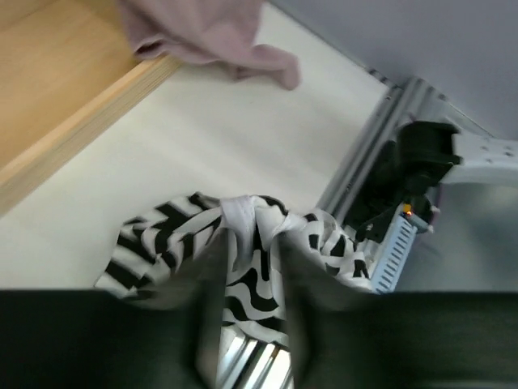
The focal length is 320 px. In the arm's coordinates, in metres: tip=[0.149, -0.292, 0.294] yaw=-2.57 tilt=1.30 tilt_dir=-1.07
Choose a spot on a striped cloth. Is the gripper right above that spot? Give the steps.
Striped cloth: at (166, 237)
Spot straight below the gripper: (256, 238)
Error right in the picture ≈ -0.051 m
Error up in the picture ≈ 0.071 m
Picture right, in the arm's axes = (cos(yaw), sin(yaw)) = (cos(-2.57), sin(-2.57)) = (-0.841, -0.541)
Picture up, in the arm's axes = (-sin(yaw), cos(yaw)) = (0.541, -0.841)
Move = error right × picture right + error up × picture up = -0.051 × (-0.841, -0.541) + 0.071 × (0.541, -0.841) = (0.081, -0.032) m
Target = tip + move = (0.149, -0.292) + (0.081, -0.032) = (0.230, -0.324) m
Length of the move = √(0.081² + (-0.032)²) = 0.087 m
Lined up (within 0.02 m)? 0.087 ≥ 0.02, so no
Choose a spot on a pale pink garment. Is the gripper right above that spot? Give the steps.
Pale pink garment: at (200, 32)
Spot straight below the gripper: (256, 238)
Error right in the picture ≈ -0.040 m
Error up in the picture ≈ 0.367 m
Picture right, in the arm's axes = (cos(yaw), sin(yaw)) = (cos(-2.57), sin(-2.57)) = (-0.841, -0.541)
Picture up, in the arm's axes = (-sin(yaw), cos(yaw)) = (0.541, -0.841)
Move = error right × picture right + error up × picture up = -0.040 × (-0.841, -0.541) + 0.367 × (0.541, -0.841) = (0.232, -0.287) m
Target = tip + move = (0.149, -0.292) + (0.232, -0.287) = (0.381, -0.579) m
Length of the move = √(0.232² + (-0.287)²) = 0.369 m
Lined up (within 0.02 m)? 0.369 ≥ 0.02, so no
